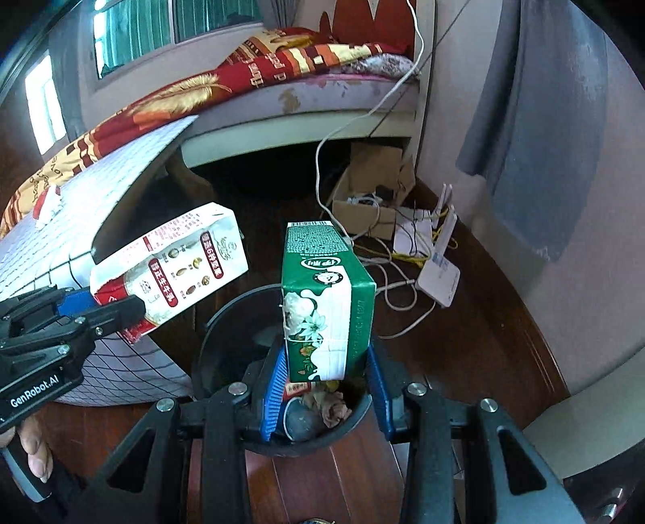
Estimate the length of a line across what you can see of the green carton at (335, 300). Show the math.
Real span: about 3.5 cm
Edges: (283, 303), (374, 299)
Span in the image = sqrt((374 - 283)^2 + (303 - 299)^2) = 91 px
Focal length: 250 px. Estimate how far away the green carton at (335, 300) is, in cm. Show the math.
Distance = focal length * real span / span in the image = 250 * 3.5 / 91 = 9.6 cm
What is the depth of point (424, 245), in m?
0.70
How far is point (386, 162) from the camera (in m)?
0.82
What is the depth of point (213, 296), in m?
0.54
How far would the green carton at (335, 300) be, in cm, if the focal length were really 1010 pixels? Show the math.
Distance = focal length * real span / span in the image = 1010 * 3.5 / 91 = 38.8 cm
